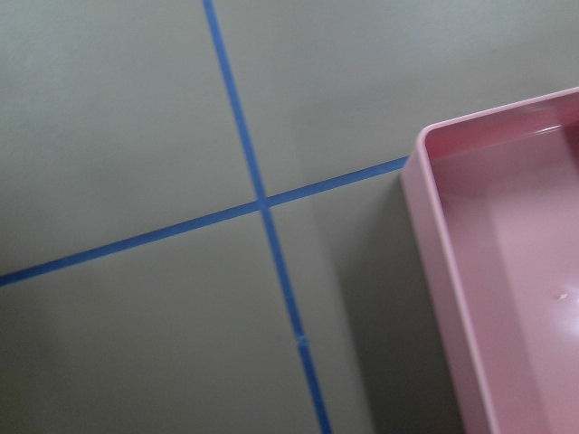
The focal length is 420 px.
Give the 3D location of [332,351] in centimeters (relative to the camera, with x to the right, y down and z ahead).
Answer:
(4.0, 12.6, 40.1)

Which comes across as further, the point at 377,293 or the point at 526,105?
the point at 377,293

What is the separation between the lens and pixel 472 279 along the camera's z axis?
1.298ft

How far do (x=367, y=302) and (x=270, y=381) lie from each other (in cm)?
12.0

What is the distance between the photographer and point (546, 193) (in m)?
0.399

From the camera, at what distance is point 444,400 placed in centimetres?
39.4

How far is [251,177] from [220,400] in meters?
0.217

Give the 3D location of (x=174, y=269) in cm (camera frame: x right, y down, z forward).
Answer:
(-11.3, 4.9, 41.1)

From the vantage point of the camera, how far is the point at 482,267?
1.300 ft

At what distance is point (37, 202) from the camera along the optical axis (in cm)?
42.1

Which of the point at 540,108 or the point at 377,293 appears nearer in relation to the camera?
the point at 540,108

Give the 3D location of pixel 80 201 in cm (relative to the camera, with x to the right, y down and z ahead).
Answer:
(-20.8, -1.8, 41.9)

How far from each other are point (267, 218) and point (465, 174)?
195 mm

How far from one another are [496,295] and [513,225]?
68mm

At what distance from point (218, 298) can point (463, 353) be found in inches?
8.71

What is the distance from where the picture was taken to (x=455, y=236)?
399 millimetres

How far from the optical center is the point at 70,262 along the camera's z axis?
41.5cm

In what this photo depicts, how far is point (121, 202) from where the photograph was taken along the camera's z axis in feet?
1.371

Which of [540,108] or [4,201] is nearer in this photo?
[540,108]

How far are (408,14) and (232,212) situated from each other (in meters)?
0.265

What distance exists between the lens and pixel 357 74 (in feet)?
1.374
